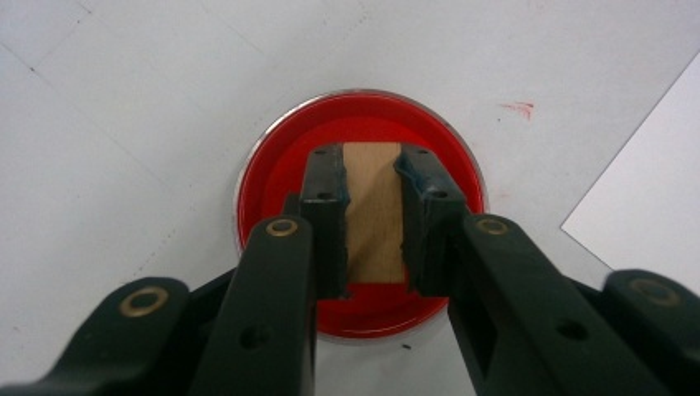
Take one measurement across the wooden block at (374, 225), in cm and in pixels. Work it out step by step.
True size ≈ 3.6 cm
Opposite edges: (371, 143), (377, 283)
Size in the image = √((377 - 371)² + (283 - 143)²) = 140 px
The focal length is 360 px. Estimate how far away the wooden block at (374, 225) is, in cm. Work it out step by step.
Depth = focal length × true size / size in the image = 360 × 3.6 / 140 = 9.3 cm
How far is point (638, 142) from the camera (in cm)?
12.5
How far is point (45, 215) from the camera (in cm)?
12.7
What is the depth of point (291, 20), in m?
0.133
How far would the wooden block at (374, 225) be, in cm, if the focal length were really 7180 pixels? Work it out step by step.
Depth = focal length × true size / size in the image = 7180 × 3.6 / 140 = 184.6 cm
